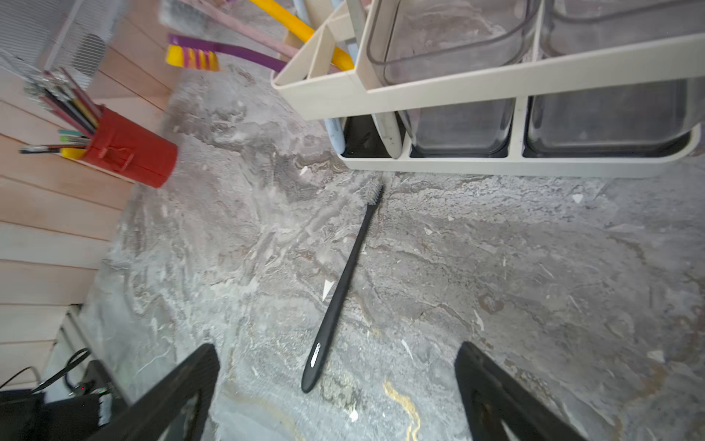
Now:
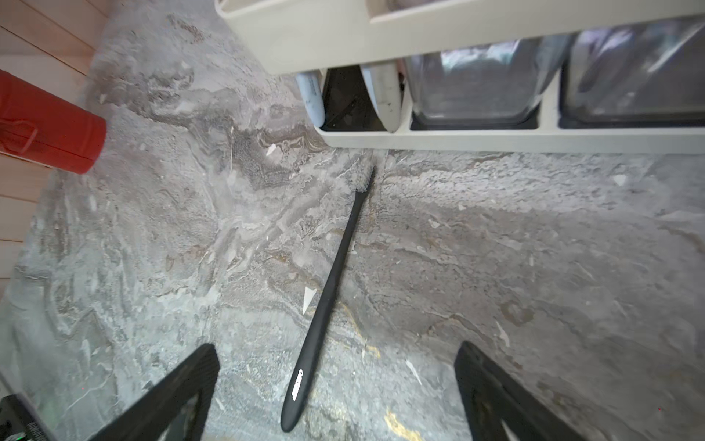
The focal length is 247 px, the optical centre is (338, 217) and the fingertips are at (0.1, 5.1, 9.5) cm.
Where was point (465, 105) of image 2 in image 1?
[451, 138]
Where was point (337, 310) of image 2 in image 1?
[349, 298]
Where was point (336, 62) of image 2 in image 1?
[348, 114]
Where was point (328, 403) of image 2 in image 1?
[338, 372]
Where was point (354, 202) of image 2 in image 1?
[365, 213]
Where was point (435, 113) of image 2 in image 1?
[428, 144]
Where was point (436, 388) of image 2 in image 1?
[424, 362]
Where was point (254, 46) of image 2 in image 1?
[293, 104]
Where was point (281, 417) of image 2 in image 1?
[301, 382]
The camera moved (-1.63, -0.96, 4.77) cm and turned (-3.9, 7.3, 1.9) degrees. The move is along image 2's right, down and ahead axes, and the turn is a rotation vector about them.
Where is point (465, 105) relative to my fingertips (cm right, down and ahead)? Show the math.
Match in image 1: (451, 138)
Lens distortion: small
With the camera's turn undone = (451, 138) rotated by (3.9, -7.3, -1.9) degrees = (414, 120)
Parallax in x = 414 - 465 = -51 px
Pixels from centre = 414 - 338 = 76 px
Depth = (focal length * move right - pixels from centre * move ahead) / parallax = (247 * (-1.63) - 76 * 4.77) / (-51) = (-402.61 - 362.52) / (-51) = -765.13 / (-51) = 15.0 cm
Right of the camera ≈ 7.8 cm
Down from the camera ≈ -6.4 cm
From the fingertips = (right, down, depth) - fingertips = (7.8, -6.4, 15.0) - (0.1, 5.1, 9.5) = (7.7, -11.5, 5.5) cm
Between the fingers? no
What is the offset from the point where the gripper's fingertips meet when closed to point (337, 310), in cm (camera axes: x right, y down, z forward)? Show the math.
Match in image 1: (349, 298)
Lens distortion: small
With the camera's turn undone = (349, 298) rotated by (3.9, -7.3, -1.9) degrees = (320, 280)
Parallax in y = 280 - 310 = -30 px
Pixels from centre = 280 - 217 = 63 px
Depth = (focal length * move down - pixels from centre * move ahead) / parallax = (247 * (-0.96) - 63 * 4.77) / (-30) = (-237.12 - 300.51) / (-30) = -537.63 / (-30) = 17.9 cm
Right of the camera ≈ -0.1 cm
Down from the camera ≈ 6.3 cm
From the fingertips = (right, down, depth) - fingertips = (-0.1, 6.3, 17.9) - (0.1, 5.1, 9.5) = (-0.2, 1.2, 8.4) cm
Between the fingers? no
